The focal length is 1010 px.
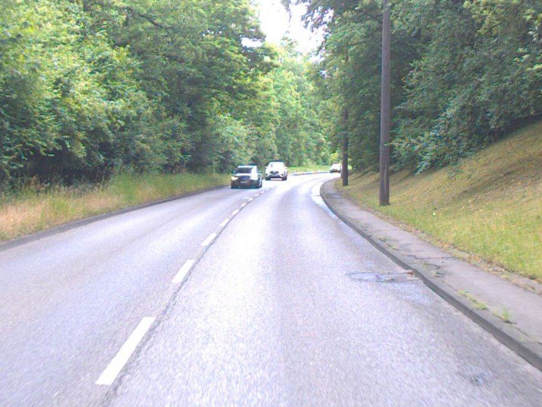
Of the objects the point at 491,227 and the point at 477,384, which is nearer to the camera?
the point at 477,384

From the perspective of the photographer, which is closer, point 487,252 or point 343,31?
point 487,252

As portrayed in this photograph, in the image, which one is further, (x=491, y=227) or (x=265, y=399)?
(x=491, y=227)

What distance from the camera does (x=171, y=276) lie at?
1392 cm

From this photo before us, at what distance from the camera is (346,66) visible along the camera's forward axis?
2245 inches

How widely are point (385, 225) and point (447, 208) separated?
5.96 feet

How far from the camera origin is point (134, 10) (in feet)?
148

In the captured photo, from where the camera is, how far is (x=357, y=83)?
47258mm

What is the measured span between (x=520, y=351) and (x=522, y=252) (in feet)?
19.9

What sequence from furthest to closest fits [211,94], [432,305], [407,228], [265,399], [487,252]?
1. [211,94]
2. [407,228]
3. [487,252]
4. [432,305]
5. [265,399]

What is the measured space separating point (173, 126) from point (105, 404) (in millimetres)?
49337

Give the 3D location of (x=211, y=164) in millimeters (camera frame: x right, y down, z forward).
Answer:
(-4253, -2608, 71727)

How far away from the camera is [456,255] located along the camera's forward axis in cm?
1636

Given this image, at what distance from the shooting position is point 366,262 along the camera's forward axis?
16.6 metres

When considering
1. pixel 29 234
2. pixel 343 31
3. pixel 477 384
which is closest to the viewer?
pixel 477 384

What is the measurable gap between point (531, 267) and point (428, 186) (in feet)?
68.9

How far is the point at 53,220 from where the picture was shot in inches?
879

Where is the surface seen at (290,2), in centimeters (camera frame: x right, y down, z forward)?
(105, -1051, 5551)

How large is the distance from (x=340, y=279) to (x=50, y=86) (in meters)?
11.7

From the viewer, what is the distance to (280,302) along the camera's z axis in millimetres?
11472

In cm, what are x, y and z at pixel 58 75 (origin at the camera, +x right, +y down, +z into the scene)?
(-487, -277, 2304)

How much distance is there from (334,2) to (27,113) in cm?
2838

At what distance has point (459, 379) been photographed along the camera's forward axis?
7476 mm
